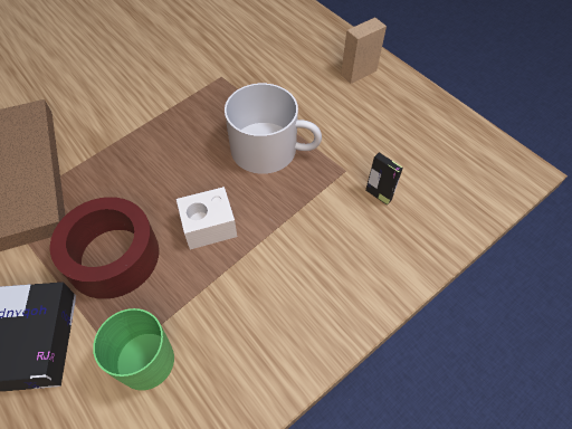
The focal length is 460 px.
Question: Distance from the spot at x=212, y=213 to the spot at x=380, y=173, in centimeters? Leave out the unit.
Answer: 21

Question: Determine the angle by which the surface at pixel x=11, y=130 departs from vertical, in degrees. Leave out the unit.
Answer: 90

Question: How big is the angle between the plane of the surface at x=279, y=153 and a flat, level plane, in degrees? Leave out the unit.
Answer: 89

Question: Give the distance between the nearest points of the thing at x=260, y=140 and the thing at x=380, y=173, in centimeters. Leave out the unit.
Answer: 8

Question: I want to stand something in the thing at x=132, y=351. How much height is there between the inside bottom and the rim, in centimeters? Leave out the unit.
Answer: 6

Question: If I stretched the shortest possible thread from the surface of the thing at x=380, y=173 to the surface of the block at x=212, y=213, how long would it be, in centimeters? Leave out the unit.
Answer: 18

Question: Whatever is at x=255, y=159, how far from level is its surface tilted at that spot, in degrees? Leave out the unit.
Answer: 89

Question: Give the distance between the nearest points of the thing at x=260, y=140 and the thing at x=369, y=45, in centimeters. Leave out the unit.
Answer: 14

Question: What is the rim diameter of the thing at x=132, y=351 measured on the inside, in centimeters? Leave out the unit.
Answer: 6

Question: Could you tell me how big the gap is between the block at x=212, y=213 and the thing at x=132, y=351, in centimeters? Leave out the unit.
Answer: 11

